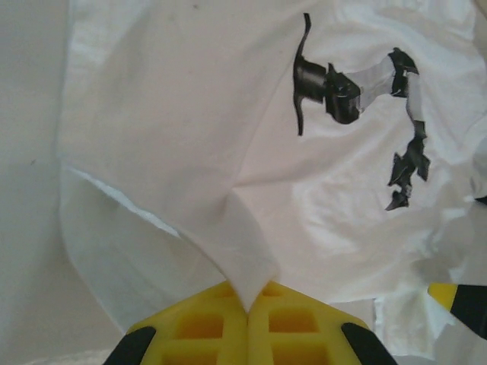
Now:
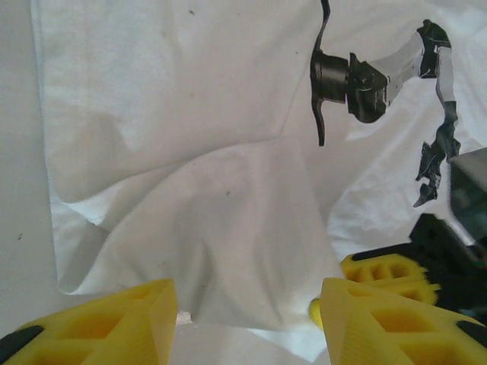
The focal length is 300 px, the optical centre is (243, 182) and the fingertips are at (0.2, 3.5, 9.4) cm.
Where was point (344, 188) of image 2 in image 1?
[319, 179]
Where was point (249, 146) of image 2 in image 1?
[235, 119]
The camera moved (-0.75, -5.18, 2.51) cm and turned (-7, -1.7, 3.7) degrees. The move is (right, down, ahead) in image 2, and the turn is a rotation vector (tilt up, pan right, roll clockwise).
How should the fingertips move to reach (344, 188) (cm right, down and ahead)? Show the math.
Same point in image 1: (319, 179)
Lens distortion: small
With the camera's turn undone = (319, 179) rotated by (7, 1.7, -3.7) degrees = (328, 137)
Disparity in y = 137 - 188 = -51 px
Pixels from centre = 137 - 182 = -45 px
Depth = (focal length · move down - pixels from centre · move ahead) / disparity = (300 · (-5.18) - (-45) · 2.51) / (-51) = (-1554 - (-112.95)) / (-51) = -1441.05 / (-51) = 28.3 cm
Right of the camera = (x - centre x) · depth / focal length = (344 - 243) · 28.3 / 300 = 9.5 cm
Down from the camera = (y - centre y) · depth / focal length = (188 - 182) · 28.3 / 300 = 0.6 cm
From the fingertips = (right, down, depth) - fingertips = (9.5, 0.6, 28.3) - (0.2, 3.5, 9.4) = (9.3, -2.9, 18.9) cm
If I closed now, would that point be between the fingertips? no
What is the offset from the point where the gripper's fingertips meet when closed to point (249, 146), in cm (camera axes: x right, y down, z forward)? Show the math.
Same point in image 1: (235, 119)
Lens distortion: small
With the camera's turn undone = (235, 119) rotated by (7, 1.7, -3.7) degrees = (238, 80)
Disparity in y = 80 - 146 = -66 px
Pixels from centre = 80 - 182 = -102 px
Depth = (focal length · move down - pixels from centre · move ahead) / disparity = (300 · (-5.18) - (-102) · 2.51) / (-66) = (-1554 - (-256.02)) / (-66) = -1297.98 / (-66) = 19.7 cm
Right of the camera = (x - centre x) · depth / focal length = (249 - 243) · 19.7 / 300 = 0.4 cm
Down from the camera = (y - centre y) · depth / focal length = (146 - 182) · 19.7 / 300 = -2.4 cm
From the fingertips = (right, down, depth) - fingertips = (0.4, -2.4, 19.7) - (0.2, 3.5, 9.4) = (0.2, -5.9, 10.3) cm
If I closed now, would that point be between the fingertips? no
